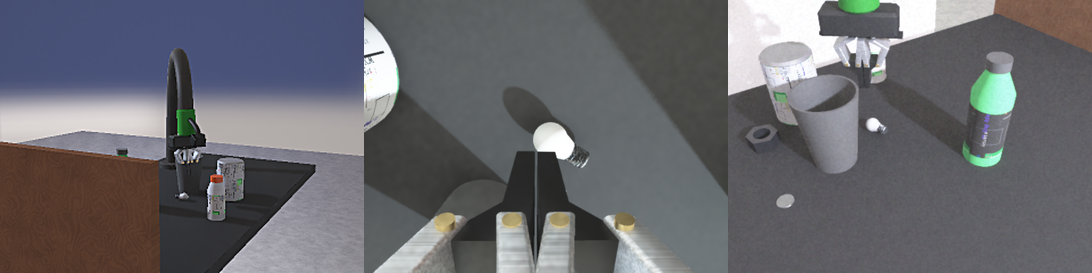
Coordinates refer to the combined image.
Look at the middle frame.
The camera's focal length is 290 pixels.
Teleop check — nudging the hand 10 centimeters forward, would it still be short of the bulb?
no
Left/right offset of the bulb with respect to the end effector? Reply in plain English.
Approximately 1.3 centimeters right.
